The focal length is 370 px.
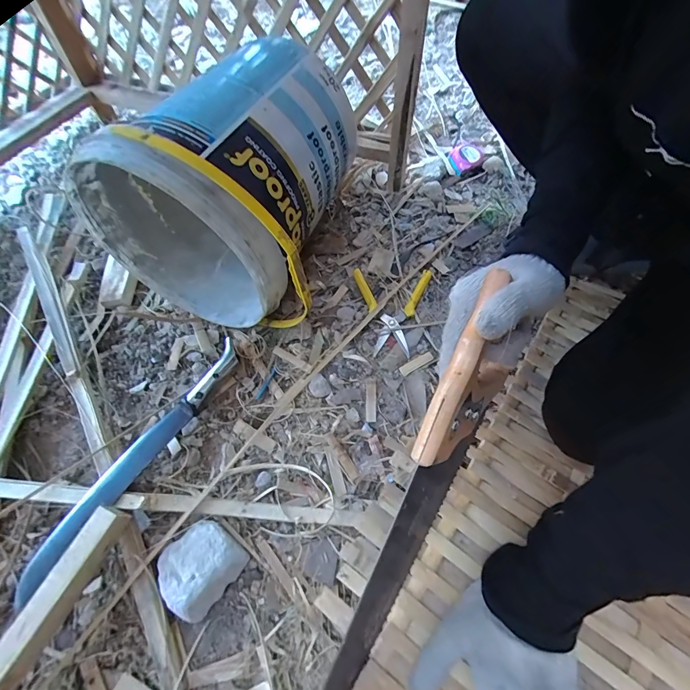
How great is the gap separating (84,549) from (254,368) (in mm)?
305

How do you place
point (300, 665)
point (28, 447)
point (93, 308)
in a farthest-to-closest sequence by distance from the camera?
point (93, 308) > point (28, 447) > point (300, 665)

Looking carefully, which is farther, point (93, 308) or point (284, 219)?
point (93, 308)

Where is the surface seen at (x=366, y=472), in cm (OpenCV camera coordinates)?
(3.0, 17.7, 50.7)

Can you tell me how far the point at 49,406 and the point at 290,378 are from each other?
1.240 feet

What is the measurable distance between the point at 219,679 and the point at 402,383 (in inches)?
16.55

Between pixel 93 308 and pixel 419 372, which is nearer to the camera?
pixel 419 372

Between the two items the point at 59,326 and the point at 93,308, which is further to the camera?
the point at 93,308

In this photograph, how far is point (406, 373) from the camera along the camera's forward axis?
582mm

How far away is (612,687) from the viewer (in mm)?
329

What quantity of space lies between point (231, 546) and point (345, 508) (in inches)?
5.84

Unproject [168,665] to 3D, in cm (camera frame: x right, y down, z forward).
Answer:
(-19.4, 35.4, 40.6)

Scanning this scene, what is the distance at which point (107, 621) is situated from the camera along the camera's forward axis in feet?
1.462

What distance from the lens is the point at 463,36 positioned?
0.498 metres

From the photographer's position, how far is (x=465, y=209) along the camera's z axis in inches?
29.59

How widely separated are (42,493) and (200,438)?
195 millimetres

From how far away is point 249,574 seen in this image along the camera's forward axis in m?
0.461

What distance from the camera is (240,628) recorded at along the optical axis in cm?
43.9

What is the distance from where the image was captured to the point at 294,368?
0.589m

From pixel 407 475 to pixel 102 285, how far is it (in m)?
0.613

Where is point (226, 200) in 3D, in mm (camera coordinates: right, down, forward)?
(-135, -165, 419)

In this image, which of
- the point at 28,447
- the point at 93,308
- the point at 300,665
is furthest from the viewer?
the point at 93,308

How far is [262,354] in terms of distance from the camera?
0.599m
